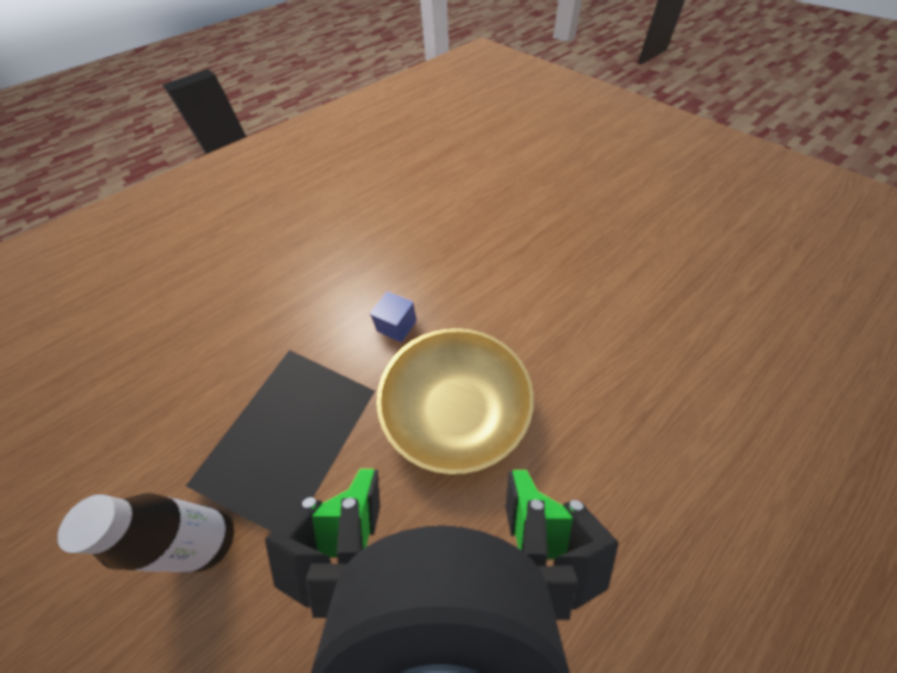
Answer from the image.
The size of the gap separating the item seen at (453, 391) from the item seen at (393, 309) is 2.8 cm.
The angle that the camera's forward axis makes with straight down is 33°.
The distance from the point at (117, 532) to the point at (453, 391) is 25.9 cm.
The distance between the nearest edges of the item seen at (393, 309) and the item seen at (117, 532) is 21.8 cm.
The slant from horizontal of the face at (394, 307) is 0°.
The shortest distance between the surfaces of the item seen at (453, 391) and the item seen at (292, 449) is 2.9 cm.
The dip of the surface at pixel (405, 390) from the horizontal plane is 38°.
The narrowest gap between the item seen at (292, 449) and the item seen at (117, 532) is 0.5 cm.
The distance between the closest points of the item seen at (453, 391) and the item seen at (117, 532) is 14.7 cm.
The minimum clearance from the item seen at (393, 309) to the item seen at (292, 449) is 6.2 cm.
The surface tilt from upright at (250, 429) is 78°.
